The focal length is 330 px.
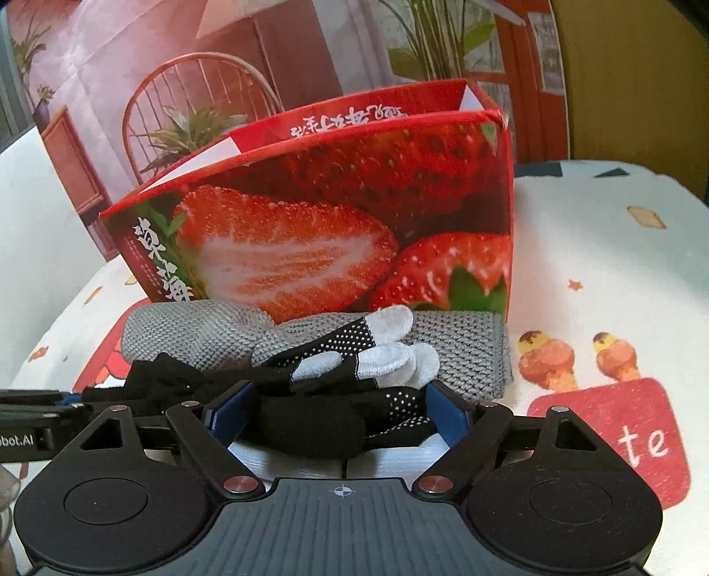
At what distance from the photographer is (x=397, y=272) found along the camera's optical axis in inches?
6.97

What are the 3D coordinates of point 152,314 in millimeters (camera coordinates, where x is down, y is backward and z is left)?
(4, -240, 153)

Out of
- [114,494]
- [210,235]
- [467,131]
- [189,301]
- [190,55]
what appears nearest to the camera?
[114,494]

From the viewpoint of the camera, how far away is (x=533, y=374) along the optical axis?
6.20 inches

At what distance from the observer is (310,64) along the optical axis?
442mm

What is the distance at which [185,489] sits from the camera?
5.0cm

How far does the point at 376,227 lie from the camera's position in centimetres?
16.1

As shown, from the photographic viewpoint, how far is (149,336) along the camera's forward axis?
0.229 metres

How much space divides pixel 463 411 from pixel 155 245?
0.772ft

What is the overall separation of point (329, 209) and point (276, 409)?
99mm

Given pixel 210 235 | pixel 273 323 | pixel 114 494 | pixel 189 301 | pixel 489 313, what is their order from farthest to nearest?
pixel 189 301 > pixel 273 323 > pixel 210 235 > pixel 489 313 > pixel 114 494

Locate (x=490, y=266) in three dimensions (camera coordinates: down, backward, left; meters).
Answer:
(-0.022, -0.156, -0.077)

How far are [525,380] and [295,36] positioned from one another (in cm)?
57.8

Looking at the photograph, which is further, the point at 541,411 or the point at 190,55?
the point at 190,55

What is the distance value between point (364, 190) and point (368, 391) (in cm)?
9.2

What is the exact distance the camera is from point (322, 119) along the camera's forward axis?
331 millimetres

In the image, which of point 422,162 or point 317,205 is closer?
point 422,162

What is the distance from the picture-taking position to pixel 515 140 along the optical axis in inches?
17.73

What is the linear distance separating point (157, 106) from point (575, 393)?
0.781 meters

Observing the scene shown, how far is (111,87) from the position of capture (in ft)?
1.560

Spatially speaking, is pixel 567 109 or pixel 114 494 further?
pixel 567 109

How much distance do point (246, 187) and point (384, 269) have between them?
0.088 meters

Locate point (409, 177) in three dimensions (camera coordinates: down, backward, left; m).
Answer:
(-0.059, -0.137, -0.031)
